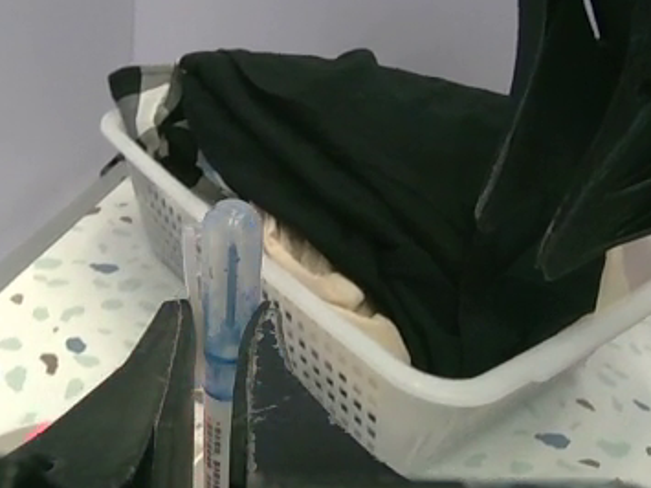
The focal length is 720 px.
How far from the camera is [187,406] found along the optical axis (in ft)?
0.397

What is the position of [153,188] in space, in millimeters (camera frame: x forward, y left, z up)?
(474, 117, 38)

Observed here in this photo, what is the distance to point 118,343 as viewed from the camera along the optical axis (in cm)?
46.0

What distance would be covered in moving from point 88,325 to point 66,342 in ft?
0.067

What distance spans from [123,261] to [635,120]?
386mm

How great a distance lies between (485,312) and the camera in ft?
1.221

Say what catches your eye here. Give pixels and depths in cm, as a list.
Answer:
- slim blue-and-white pen (222, 290): 13.2 cm

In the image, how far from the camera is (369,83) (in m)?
0.487

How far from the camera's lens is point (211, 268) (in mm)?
132

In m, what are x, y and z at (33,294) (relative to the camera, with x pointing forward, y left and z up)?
(0.486, 0.204, -0.035)

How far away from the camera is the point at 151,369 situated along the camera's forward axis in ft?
0.341

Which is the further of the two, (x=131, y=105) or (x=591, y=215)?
(x=131, y=105)

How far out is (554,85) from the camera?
0.310 meters

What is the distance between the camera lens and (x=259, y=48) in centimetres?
66.3

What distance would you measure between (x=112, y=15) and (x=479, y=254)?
420 millimetres

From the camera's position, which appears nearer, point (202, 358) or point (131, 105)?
point (202, 358)

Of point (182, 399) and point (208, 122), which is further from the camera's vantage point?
point (208, 122)

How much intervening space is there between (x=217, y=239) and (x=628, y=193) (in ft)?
0.666
